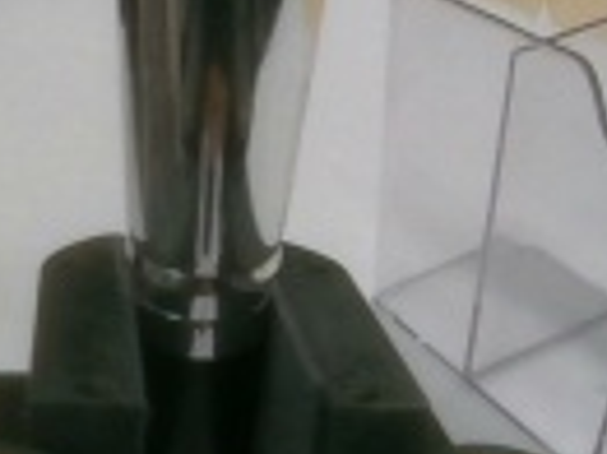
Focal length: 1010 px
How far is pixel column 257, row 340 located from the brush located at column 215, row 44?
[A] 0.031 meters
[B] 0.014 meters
[A] 0.031 meters
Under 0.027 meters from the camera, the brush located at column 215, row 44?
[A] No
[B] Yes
[A] No
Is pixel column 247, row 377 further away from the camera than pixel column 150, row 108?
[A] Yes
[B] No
[A] Yes
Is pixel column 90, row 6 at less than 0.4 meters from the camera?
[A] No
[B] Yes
[A] No
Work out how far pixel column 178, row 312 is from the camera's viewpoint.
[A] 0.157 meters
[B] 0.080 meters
[B] 0.080 meters
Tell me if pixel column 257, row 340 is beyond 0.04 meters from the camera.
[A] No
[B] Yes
[B] Yes
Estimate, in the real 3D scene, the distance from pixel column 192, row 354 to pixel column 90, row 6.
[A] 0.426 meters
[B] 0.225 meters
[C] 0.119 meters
[A] 0.426 meters
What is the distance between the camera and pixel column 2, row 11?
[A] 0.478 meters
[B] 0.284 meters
[A] 0.478 meters
